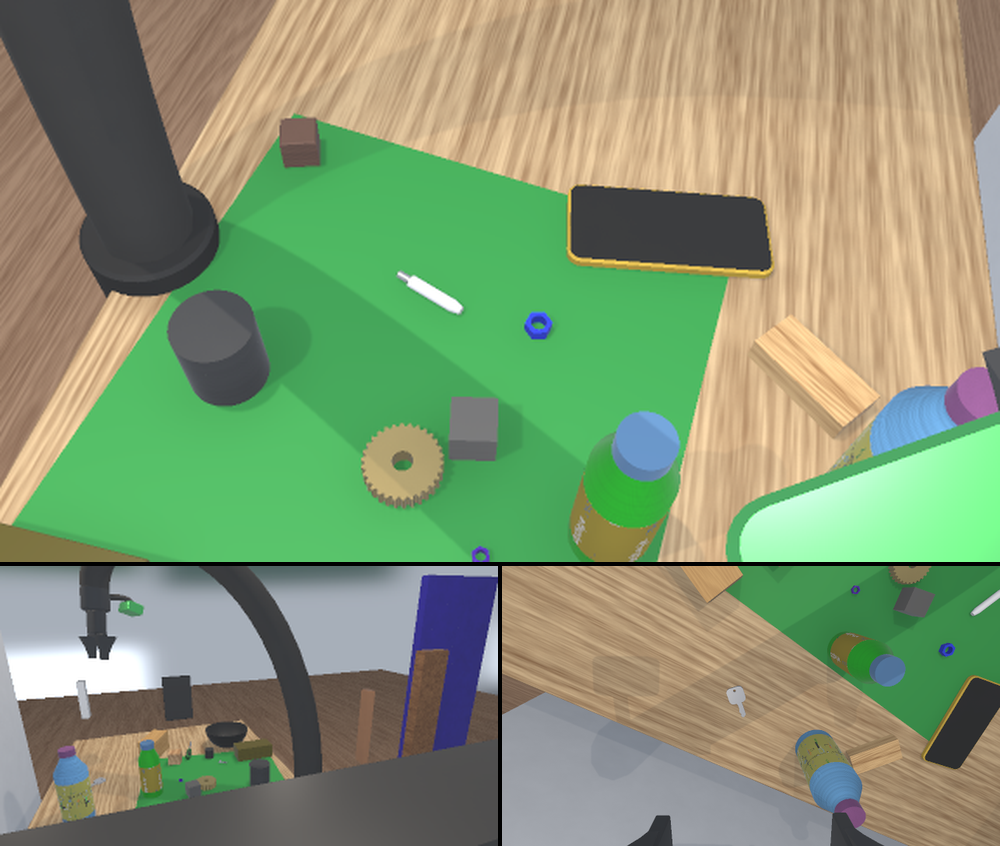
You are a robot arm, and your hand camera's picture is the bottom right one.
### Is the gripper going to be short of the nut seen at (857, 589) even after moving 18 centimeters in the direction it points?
yes

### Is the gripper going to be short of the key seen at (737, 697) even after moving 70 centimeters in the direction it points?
no

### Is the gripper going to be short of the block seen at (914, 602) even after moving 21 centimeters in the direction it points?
yes

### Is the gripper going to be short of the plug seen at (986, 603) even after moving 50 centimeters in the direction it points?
no

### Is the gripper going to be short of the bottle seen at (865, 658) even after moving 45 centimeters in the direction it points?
no

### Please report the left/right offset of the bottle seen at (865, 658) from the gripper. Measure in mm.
121 millimeters right

